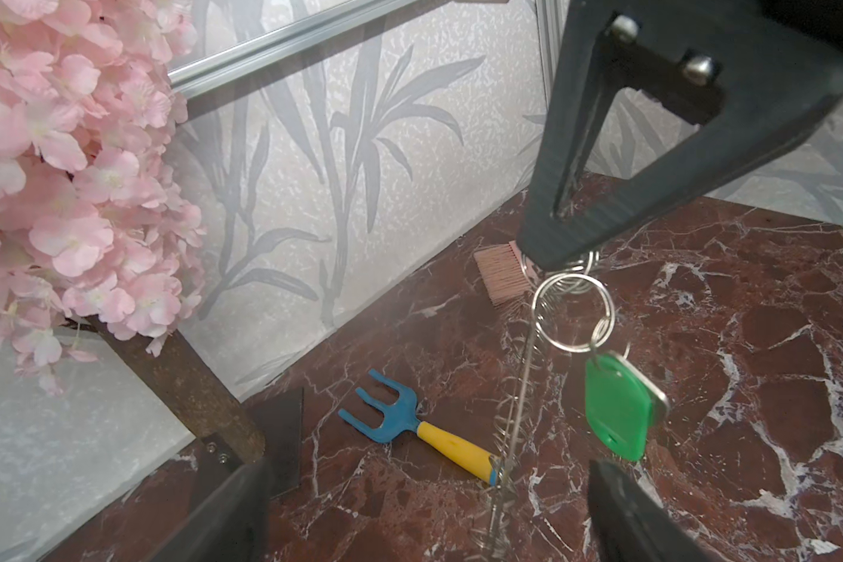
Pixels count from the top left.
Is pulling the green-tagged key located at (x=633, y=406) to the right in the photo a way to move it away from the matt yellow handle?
yes
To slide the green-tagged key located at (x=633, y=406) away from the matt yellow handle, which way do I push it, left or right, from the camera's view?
right
